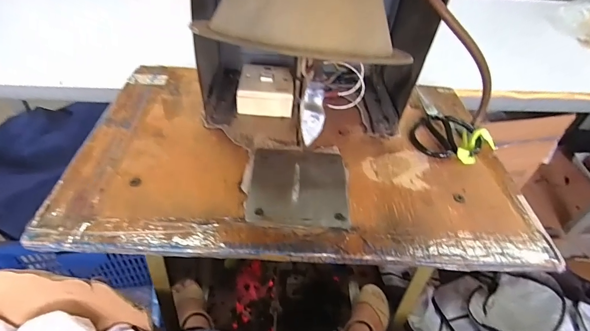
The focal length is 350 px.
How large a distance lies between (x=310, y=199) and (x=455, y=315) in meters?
0.85

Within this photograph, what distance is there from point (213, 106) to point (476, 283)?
3.338 feet

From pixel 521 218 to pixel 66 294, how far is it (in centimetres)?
71.7

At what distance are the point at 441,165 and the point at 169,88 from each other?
46.7 centimetres

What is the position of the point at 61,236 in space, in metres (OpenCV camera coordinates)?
(-0.252, 0.077, 0.372)

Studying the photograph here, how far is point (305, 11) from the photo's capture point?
0.28 m

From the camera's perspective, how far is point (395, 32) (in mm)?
575

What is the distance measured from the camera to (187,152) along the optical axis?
1.591 ft

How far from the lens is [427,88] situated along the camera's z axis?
0.68 meters

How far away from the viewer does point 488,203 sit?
0.46 m

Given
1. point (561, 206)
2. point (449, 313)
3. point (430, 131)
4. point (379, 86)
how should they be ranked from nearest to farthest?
point (430, 131) < point (379, 86) < point (449, 313) < point (561, 206)

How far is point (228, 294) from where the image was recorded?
3.680 feet

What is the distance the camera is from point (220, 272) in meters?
1.15

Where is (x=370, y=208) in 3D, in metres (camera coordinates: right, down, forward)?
(0.096, 0.055, 0.438)

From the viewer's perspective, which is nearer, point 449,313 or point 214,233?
point 214,233

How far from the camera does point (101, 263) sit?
38.34 inches

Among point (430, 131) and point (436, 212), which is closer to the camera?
point (436, 212)

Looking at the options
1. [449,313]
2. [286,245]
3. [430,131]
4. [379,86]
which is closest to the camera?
[286,245]

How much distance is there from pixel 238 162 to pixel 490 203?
0.34 metres

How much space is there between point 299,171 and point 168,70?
0.35 meters

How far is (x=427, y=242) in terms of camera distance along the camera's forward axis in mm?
407

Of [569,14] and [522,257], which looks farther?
[569,14]

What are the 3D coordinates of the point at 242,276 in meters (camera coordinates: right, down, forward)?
(-0.172, 0.363, 1.128)
